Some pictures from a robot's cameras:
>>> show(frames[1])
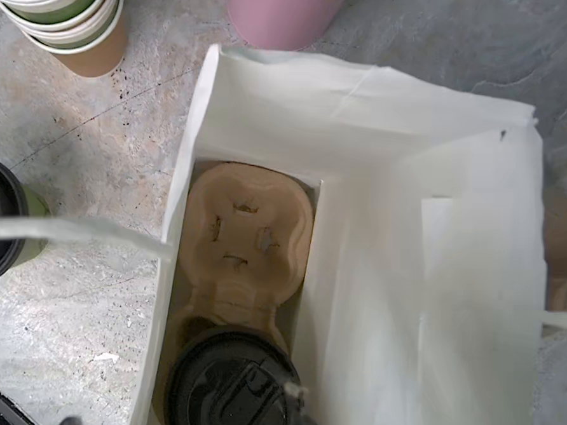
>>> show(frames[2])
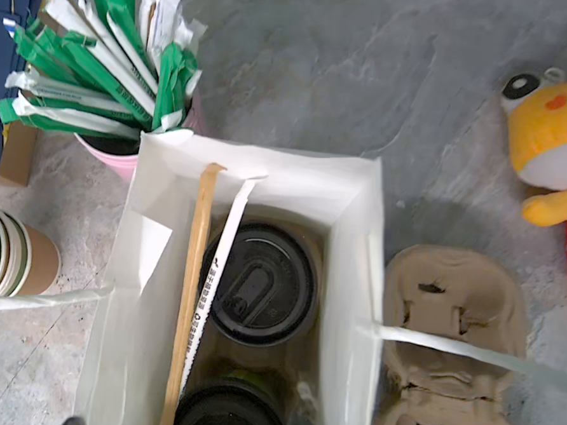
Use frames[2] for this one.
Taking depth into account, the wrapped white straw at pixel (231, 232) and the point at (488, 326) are 26.0 cm apart.
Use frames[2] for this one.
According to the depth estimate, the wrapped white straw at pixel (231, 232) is 24.9 cm from the camera.
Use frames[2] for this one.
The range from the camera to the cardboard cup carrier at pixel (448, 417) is 39.5 cm.
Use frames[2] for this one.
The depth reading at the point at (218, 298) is 31.3 cm.
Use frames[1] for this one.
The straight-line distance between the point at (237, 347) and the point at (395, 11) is 34.0 cm.
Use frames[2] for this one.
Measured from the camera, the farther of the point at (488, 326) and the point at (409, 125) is the point at (409, 125).
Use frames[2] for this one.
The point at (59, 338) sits 42.3 cm from the camera.
